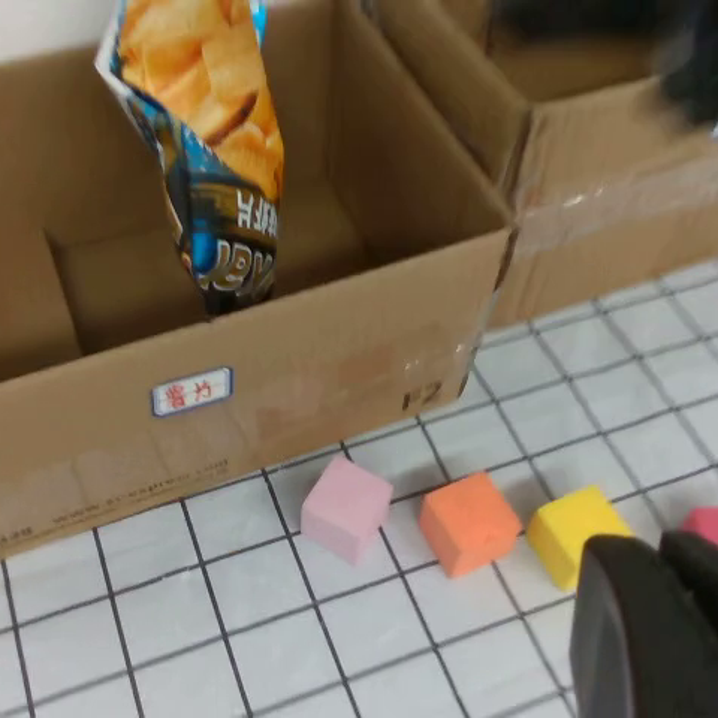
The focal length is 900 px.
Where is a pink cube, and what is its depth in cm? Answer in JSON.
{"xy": [346, 509], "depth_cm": 46.5}
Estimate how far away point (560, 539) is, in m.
0.464
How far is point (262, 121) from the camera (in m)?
0.442
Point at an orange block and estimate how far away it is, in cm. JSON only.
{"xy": [471, 527], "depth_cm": 46.3}
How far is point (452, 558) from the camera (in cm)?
46.9
